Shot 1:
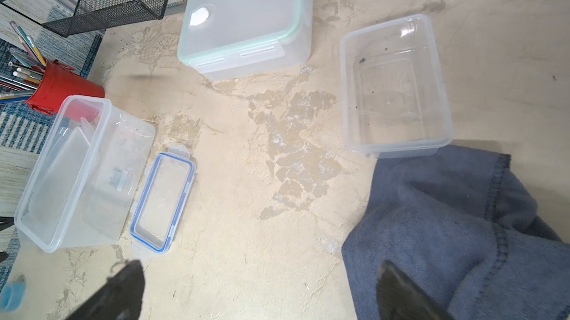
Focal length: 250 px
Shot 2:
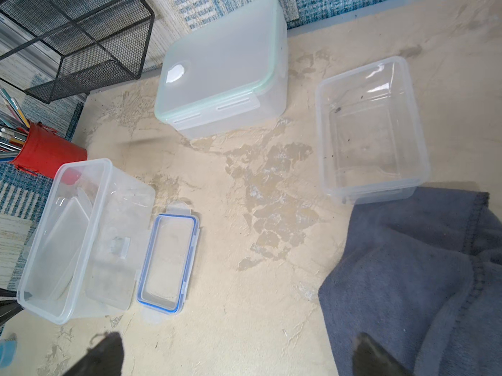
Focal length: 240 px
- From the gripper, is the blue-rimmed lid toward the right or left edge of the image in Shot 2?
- left
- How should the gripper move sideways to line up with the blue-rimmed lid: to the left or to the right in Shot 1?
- left
